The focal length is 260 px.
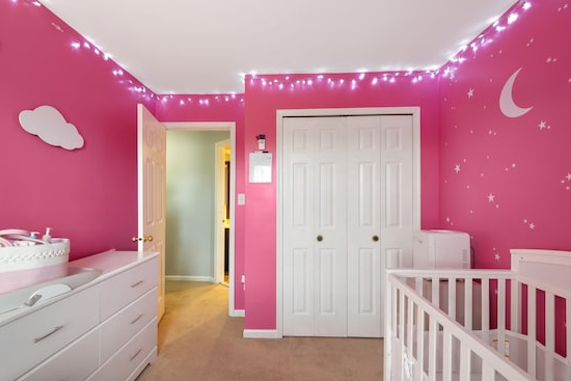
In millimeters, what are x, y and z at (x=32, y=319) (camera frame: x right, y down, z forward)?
(-1006, 510, 994)

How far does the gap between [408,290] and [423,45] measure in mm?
1749

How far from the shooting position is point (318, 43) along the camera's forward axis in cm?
187

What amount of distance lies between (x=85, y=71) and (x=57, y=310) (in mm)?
1587

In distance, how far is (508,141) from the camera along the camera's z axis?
158cm

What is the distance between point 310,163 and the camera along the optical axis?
7.74 feet

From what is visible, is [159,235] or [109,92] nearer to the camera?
[109,92]

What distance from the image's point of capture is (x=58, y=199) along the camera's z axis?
155cm

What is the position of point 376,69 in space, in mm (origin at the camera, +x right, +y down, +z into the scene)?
(785, -1059, 2261)

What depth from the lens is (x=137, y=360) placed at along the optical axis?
5.62 feet

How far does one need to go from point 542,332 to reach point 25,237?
256 cm

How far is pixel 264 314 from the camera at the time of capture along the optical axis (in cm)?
235

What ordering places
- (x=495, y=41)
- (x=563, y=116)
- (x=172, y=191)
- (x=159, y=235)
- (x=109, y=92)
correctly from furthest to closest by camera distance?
(x=172, y=191) → (x=159, y=235) → (x=109, y=92) → (x=495, y=41) → (x=563, y=116)

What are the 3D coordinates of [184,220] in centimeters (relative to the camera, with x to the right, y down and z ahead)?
(-151, 44, 377)

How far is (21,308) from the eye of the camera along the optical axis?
96 cm

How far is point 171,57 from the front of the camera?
2019mm

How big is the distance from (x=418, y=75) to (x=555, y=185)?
4.77ft

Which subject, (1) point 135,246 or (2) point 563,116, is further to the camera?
(1) point 135,246

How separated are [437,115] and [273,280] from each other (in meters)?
2.09

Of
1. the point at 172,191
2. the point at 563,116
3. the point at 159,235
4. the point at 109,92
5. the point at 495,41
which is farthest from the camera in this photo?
the point at 172,191

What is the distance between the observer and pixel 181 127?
2.76 metres

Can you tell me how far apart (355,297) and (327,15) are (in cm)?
221

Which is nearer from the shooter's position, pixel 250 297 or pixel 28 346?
pixel 28 346
